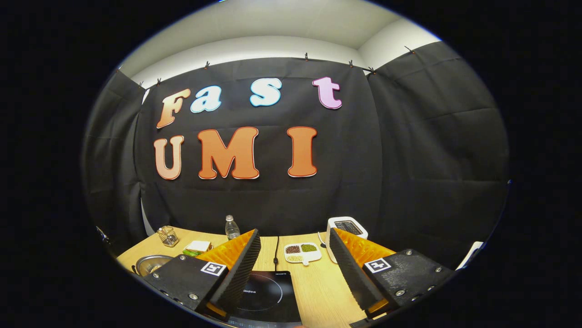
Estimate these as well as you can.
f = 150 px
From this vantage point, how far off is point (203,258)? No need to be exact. The depth is 7 cm.
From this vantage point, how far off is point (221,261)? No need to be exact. The depth is 7 cm.
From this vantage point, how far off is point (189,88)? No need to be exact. The depth is 68 cm.
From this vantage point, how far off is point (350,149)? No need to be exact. The depth is 82 cm.
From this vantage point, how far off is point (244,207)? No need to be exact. The depth is 75 cm.
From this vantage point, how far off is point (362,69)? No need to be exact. The depth is 84 cm.
